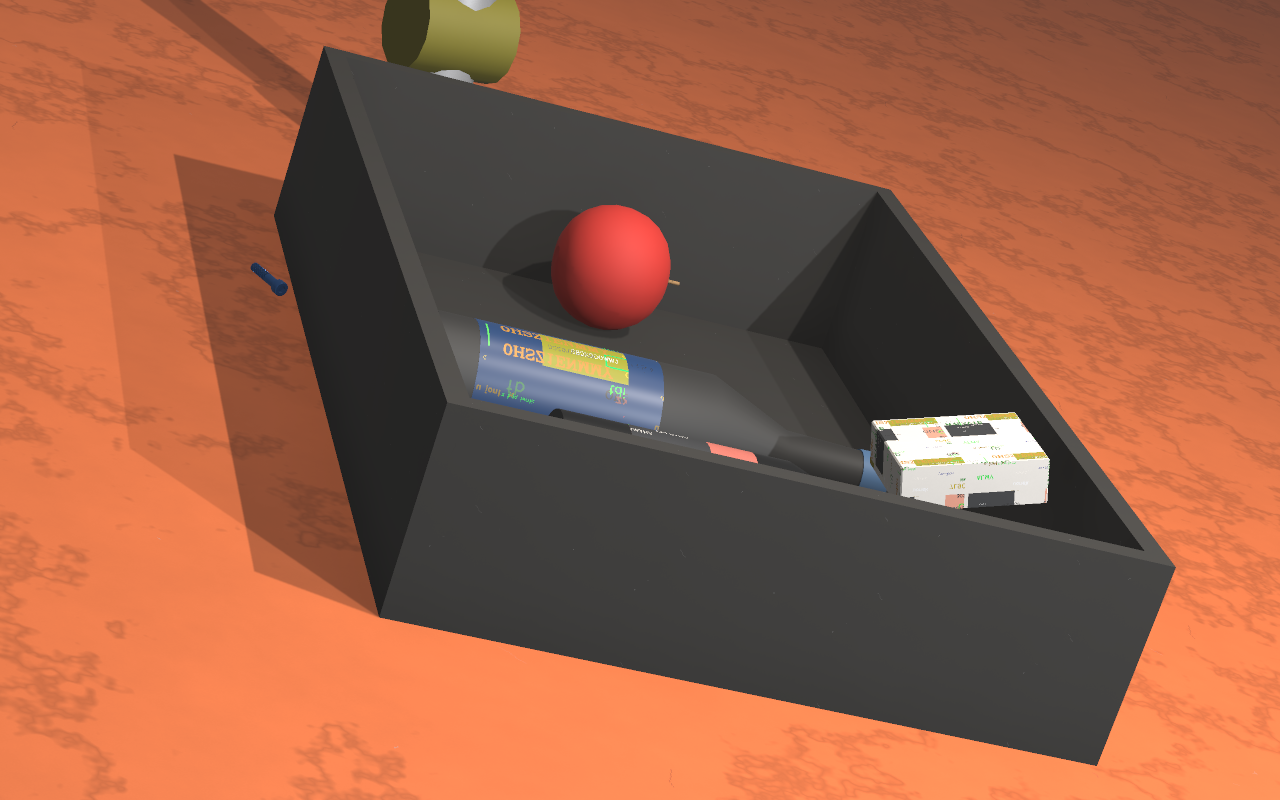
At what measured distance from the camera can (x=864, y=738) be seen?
1.793m

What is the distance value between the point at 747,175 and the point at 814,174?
4.7 cm

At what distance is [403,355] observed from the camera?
1.822m

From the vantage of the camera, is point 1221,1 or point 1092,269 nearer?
point 1092,269

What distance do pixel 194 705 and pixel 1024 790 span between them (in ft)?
1.495

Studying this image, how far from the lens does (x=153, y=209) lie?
222.1 centimetres

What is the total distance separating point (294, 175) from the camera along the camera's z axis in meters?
2.246

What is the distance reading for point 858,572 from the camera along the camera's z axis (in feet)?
5.851

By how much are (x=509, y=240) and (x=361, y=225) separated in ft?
1.034

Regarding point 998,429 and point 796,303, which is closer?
point 998,429

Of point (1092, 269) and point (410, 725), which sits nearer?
point (410, 725)

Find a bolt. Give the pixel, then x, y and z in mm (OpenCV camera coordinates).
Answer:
[270,280], at (-228, -74, 2146)

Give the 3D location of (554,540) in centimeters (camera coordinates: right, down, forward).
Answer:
(-4.3, 7.0, 174.4)

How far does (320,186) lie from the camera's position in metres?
2.151

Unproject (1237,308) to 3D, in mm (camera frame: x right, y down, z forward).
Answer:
(489, -75, 2848)

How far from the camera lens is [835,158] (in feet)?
9.490

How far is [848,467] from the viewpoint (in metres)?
2.026

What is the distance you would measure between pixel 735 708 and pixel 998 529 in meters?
0.164
